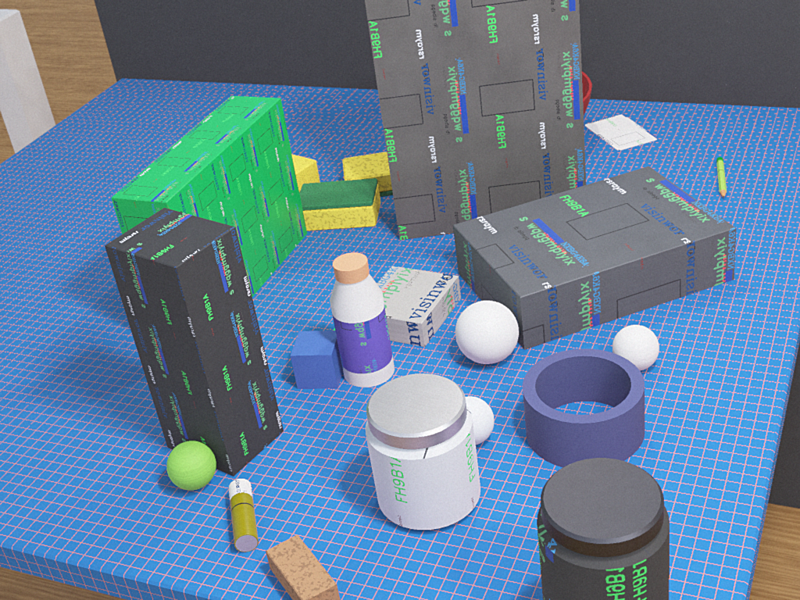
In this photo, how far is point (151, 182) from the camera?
1.038 m

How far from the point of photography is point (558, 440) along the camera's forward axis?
34.43 inches

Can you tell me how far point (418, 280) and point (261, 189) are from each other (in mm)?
195

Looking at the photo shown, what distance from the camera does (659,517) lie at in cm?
66.8

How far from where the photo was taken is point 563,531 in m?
0.668

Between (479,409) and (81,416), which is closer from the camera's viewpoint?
(479,409)

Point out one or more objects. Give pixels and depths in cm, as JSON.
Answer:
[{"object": "block", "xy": [316, 360], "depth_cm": 99.8}]

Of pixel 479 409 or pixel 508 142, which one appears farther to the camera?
pixel 508 142

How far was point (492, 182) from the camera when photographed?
1.186 metres

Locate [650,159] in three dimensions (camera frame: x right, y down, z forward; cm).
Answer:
(29.1, -16.3, 130.5)

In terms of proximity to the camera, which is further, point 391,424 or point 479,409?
point 479,409

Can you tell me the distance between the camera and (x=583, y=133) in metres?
1.158

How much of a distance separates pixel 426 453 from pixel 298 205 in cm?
49.5

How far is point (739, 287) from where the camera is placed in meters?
1.065

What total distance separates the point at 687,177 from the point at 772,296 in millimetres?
251

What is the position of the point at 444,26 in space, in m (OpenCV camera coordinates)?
(0.044, -0.266, 1.092)

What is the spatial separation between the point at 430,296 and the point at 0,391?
1.384ft

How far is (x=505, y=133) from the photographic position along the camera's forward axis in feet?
3.791
